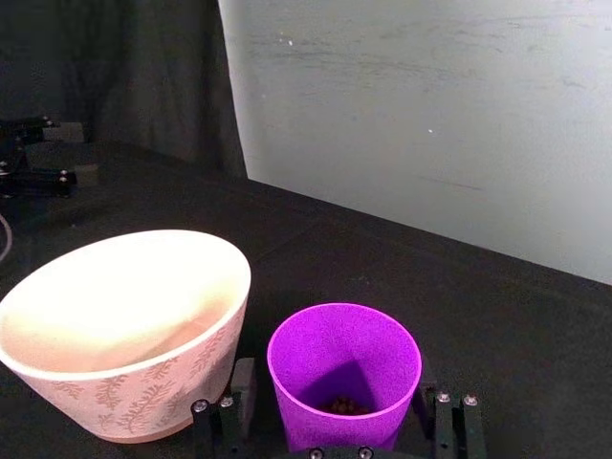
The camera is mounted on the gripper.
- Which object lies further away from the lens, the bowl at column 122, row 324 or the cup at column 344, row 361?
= bowl
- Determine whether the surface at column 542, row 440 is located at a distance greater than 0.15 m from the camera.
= yes
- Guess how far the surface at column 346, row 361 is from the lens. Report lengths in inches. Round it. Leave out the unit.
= 7
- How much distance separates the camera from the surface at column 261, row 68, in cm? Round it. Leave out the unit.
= 85
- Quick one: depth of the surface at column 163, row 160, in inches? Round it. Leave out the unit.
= 26
